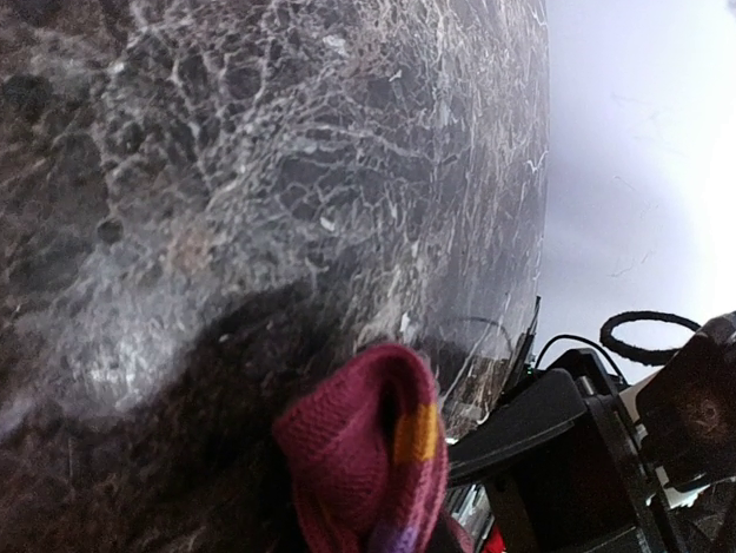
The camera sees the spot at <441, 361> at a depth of 17.8 centimetres.
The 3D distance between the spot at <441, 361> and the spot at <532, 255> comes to 30.3 centimetres.
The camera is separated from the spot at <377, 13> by 9.0 centimetres.
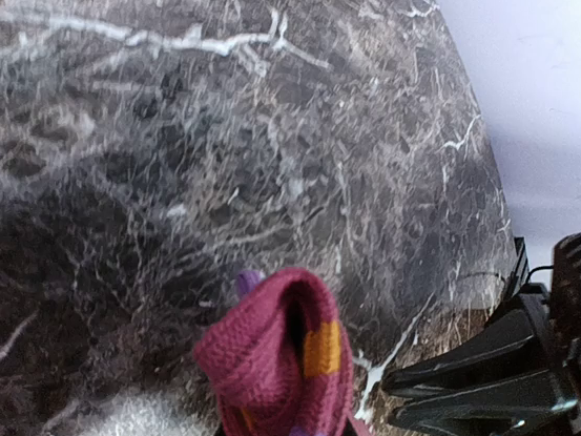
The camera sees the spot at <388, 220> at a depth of 24.7 centimetres.
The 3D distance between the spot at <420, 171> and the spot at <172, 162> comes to 21.8 centimetres.
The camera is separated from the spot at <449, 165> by 34.1 centimetres.
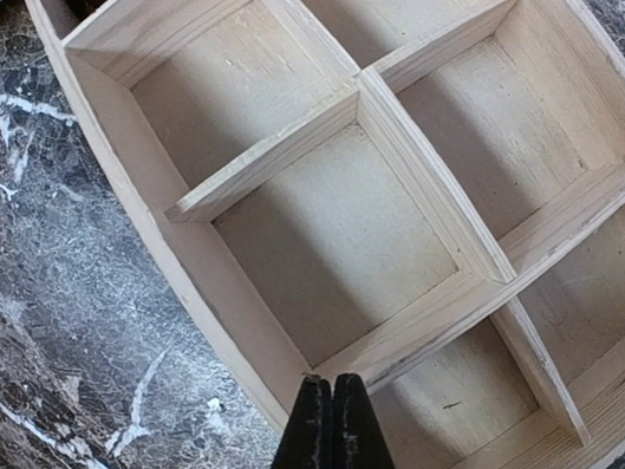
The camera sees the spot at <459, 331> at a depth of 10.8 centimetres.
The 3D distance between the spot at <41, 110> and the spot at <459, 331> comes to 21.5 centimetres.
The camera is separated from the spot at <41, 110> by 17.3 centimetres.
